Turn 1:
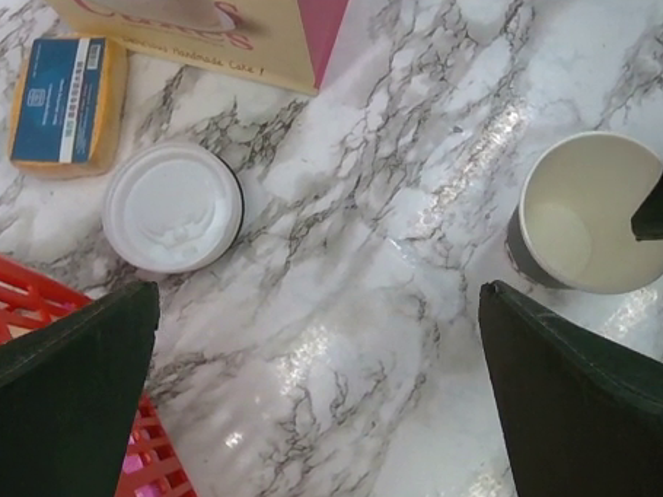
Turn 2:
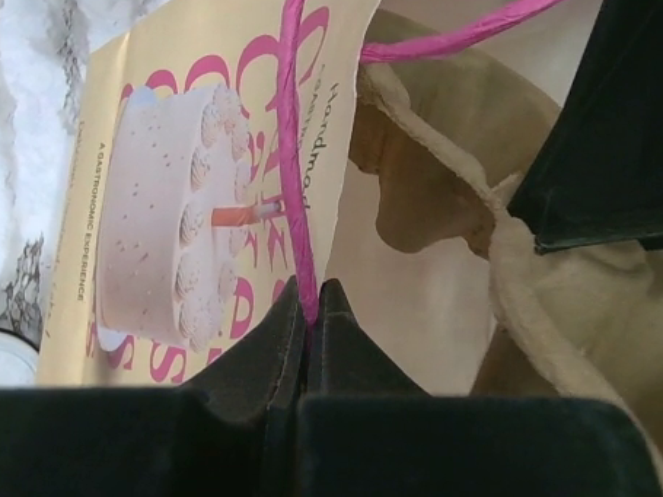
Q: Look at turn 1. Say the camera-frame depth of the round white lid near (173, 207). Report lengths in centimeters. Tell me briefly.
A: Close to 40.1 cm.
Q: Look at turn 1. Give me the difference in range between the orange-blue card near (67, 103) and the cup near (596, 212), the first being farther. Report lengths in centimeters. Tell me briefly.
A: About 5.9 cm.
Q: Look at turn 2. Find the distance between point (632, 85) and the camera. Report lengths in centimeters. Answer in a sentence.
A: That's 10.8 cm.
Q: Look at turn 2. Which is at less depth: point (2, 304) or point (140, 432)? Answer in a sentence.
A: Point (140, 432) is the nearer one.
